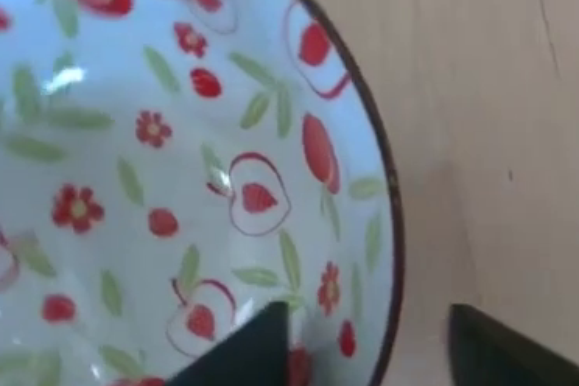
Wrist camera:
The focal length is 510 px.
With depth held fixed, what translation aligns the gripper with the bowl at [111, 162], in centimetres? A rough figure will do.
Roughly 7 cm left and 3 cm up.

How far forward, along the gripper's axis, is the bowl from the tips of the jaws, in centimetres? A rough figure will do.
Approx. 3 cm.

